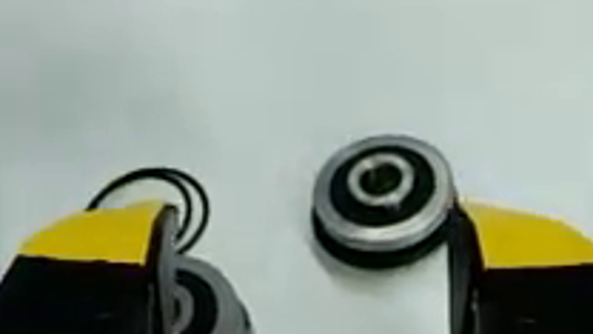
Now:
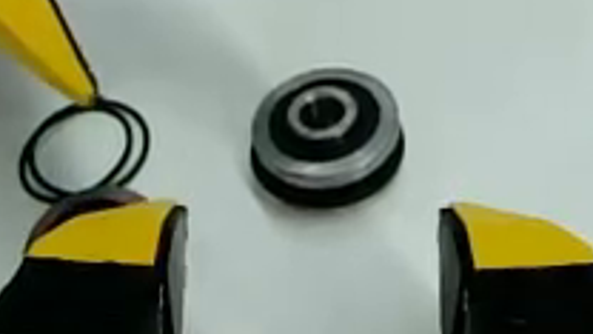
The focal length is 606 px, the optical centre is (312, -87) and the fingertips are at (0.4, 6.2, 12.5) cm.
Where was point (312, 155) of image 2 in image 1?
[373, 221]
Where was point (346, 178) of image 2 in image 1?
[405, 241]
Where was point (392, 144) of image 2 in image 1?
[446, 206]
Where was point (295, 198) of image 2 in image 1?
[357, 260]
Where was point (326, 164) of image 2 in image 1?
[387, 228]
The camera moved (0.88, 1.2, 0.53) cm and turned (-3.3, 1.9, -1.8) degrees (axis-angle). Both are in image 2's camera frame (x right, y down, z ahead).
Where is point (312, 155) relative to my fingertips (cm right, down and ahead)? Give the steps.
In image 1: (373, 221)
Lens distortion: too large to triangulate
Depth ≈ 15.0 cm
Right of the camera ≈ 0.0 cm
Down from the camera ≈ 6.3 cm
Offset = (right, down, depth) - fingertips = (0.0, 6.3, 15.0) - (0.4, 6.2, 12.5) = (-0.4, 0.1, 2.5) cm
Between the fingers? no
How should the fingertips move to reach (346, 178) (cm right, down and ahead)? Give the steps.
In image 1: (405, 241)
Lens distortion: too large to triangulate
Depth ≈ 14.5 cm
Right of the camera ≈ 0.9 cm
Down from the camera ≈ 6.8 cm
Offset = (right, down, depth) - fingertips = (0.9, 6.8, 14.5) - (0.4, 6.2, 12.5) = (0.5, 0.6, 2.0) cm
Between the fingers? no
